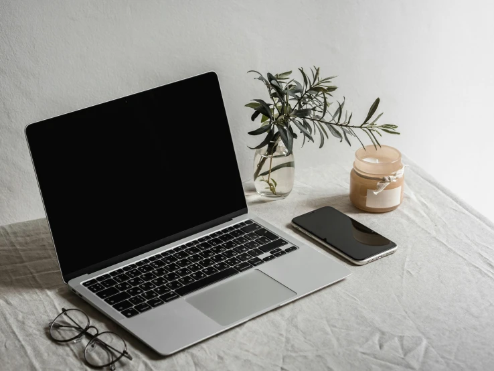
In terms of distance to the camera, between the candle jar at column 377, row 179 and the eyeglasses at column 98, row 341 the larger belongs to the candle jar.
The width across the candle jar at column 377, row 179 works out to 0.08 meters.
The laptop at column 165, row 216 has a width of 0.28 meters.
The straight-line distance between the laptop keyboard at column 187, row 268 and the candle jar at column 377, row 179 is 0.32 meters.
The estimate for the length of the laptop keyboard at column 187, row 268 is 0.24 meters.
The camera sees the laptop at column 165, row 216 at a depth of 1.29 meters.
